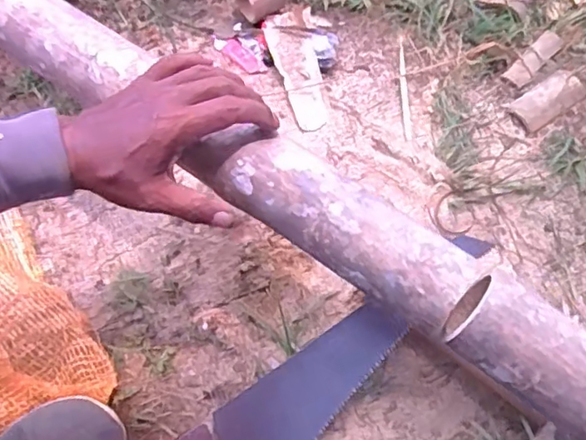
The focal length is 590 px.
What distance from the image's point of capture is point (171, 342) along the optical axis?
24.50 inches

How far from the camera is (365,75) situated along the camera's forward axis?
800 millimetres

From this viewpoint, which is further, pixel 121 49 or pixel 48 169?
pixel 121 49

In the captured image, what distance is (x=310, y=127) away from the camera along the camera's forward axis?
731 mm

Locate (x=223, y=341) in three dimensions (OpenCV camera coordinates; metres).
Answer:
(-0.072, 0.126, 0.620)

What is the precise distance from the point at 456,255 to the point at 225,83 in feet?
0.71

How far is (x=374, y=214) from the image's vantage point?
439 millimetres

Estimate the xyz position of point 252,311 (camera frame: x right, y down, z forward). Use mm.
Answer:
(-43, 96, 630)

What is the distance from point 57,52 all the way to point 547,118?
581mm

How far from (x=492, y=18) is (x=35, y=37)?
22.74 inches

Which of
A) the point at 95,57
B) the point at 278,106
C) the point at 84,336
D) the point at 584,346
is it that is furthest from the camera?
the point at 278,106

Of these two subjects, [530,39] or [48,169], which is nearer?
[48,169]

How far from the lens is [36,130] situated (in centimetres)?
42.3

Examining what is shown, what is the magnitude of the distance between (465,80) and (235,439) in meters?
0.53

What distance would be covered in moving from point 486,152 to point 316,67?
0.784 feet

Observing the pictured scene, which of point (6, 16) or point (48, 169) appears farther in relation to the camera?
point (6, 16)

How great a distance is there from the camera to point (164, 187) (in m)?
0.43

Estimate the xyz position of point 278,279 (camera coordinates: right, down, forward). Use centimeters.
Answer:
(-1.6, 6.4, 63.9)

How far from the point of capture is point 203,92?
44.6cm

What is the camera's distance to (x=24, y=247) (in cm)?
66.0

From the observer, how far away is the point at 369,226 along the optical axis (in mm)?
435

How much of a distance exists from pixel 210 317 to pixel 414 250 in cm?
28.1

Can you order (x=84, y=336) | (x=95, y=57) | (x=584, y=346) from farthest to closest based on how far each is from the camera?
(x=84, y=336) > (x=95, y=57) > (x=584, y=346)
